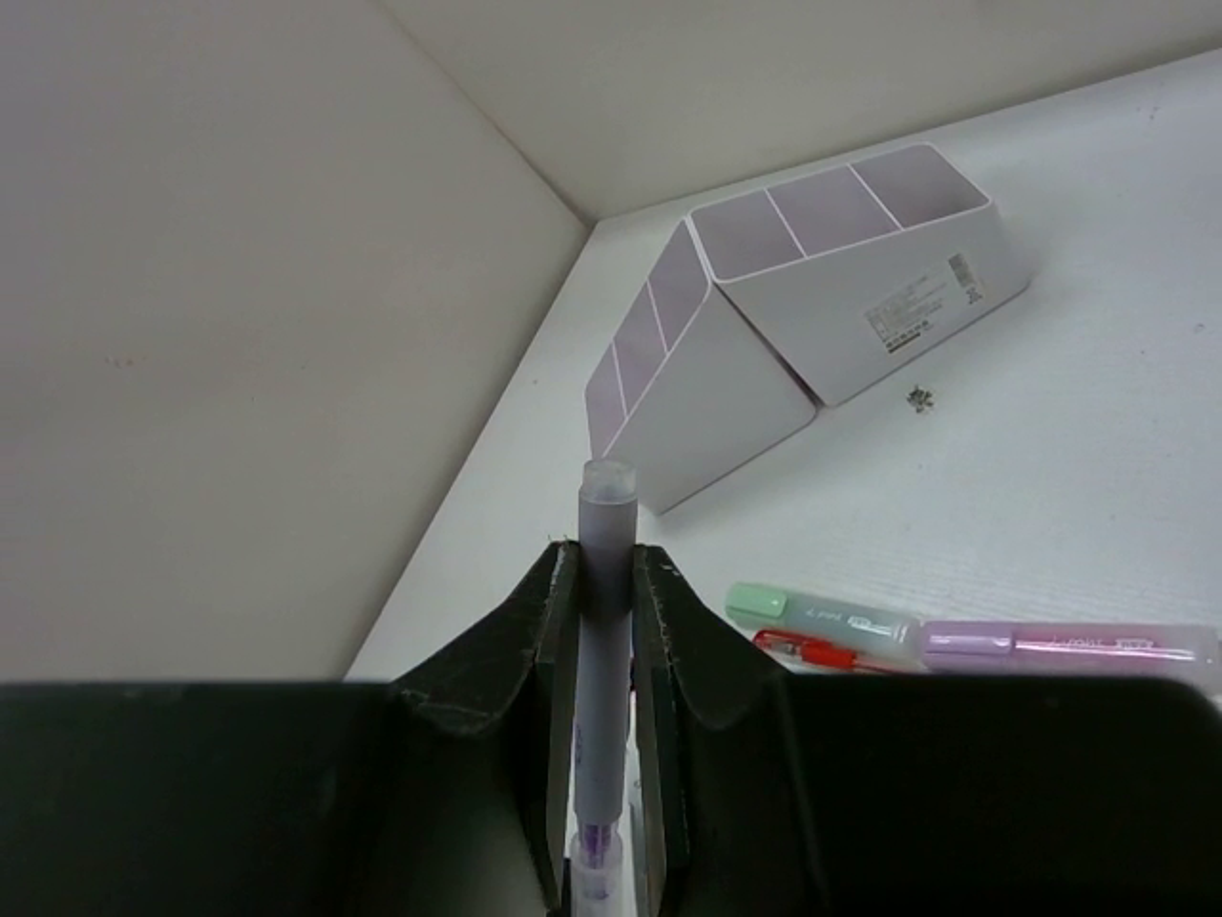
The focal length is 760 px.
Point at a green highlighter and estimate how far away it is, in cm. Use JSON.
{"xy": [884, 635], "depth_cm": 38.1}
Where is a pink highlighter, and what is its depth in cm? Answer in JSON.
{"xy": [1173, 650], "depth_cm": 29.9}
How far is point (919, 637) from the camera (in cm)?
37.2
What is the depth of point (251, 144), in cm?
66.1
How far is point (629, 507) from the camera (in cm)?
14.1
